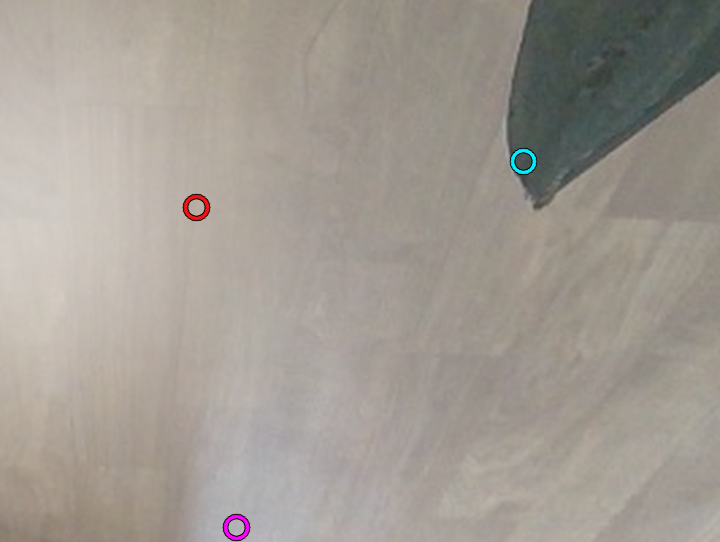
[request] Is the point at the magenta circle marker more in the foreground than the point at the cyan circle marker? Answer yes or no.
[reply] no
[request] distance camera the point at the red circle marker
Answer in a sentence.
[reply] The point at the red circle marker sits about 826 millimeters away.
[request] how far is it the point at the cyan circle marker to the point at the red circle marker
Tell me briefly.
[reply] Estimated: 740 millimeters.
